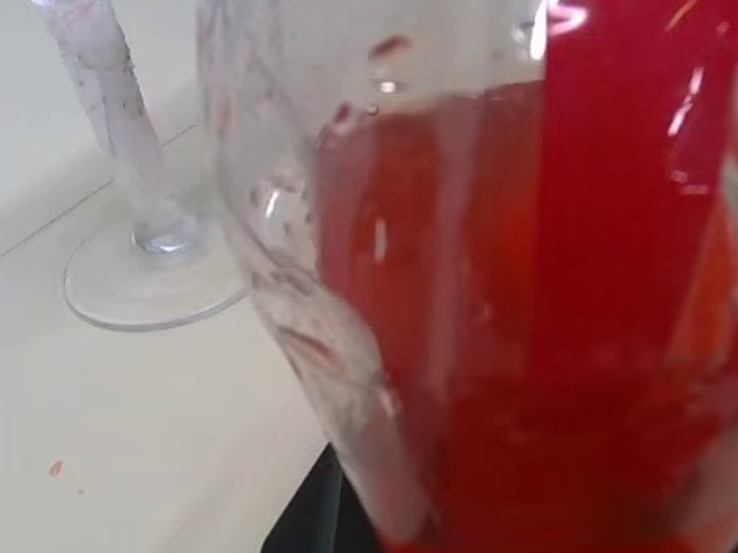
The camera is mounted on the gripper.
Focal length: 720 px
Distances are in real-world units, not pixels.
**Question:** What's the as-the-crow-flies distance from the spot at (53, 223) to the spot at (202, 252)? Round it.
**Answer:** The vector from the spot at (53, 223) to the spot at (202, 252) has a length of 8 centimeters.

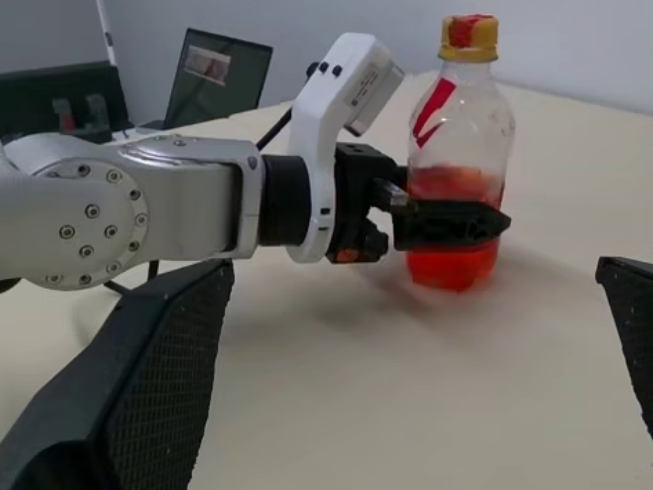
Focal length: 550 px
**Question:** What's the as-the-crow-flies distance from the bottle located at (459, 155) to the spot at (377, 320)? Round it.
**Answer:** The vector from the bottle located at (459, 155) to the spot at (377, 320) has a length of 11 centimeters.

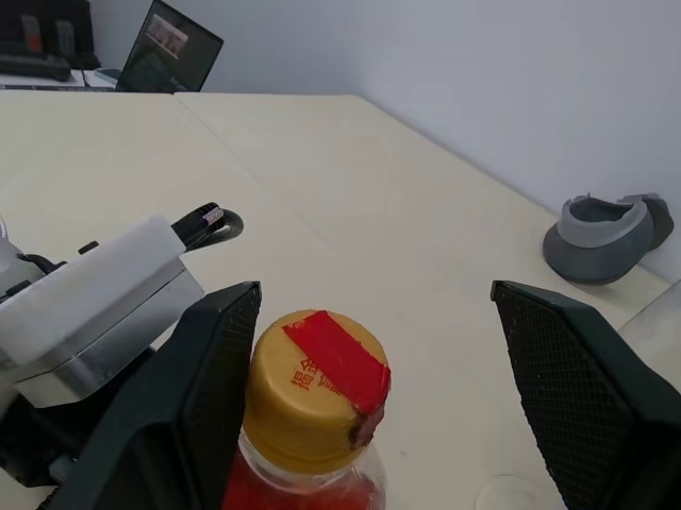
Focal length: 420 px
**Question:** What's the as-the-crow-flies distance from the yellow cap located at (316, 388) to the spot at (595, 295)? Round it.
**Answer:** The vector from the yellow cap located at (316, 388) to the spot at (595, 295) has a length of 49 centimeters.

